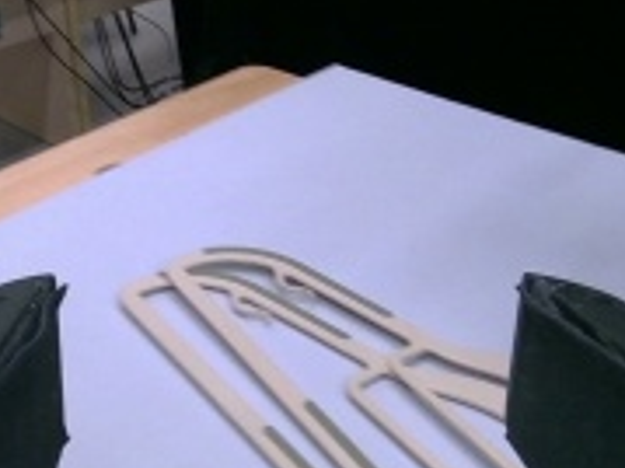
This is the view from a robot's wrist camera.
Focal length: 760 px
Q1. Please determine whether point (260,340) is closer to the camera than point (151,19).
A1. Yep

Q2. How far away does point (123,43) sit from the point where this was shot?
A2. 199.9 centimetres

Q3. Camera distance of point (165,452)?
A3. 33.7 centimetres

